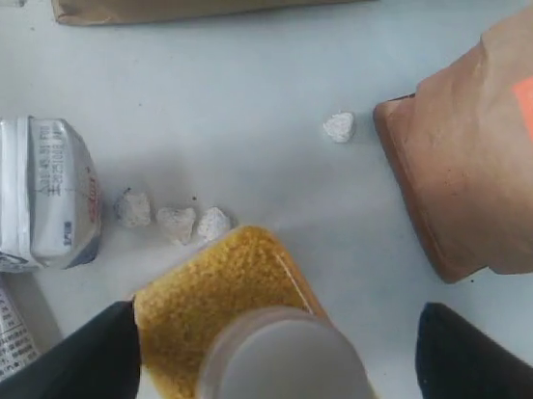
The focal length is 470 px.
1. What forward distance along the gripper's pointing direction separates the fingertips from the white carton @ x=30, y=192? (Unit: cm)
3.9 cm
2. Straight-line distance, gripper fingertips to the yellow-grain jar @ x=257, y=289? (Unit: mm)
16 mm
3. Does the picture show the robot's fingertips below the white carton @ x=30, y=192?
Yes
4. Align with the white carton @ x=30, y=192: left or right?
Left
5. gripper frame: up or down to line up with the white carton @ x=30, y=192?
Up
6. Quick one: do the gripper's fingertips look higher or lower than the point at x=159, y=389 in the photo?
Higher
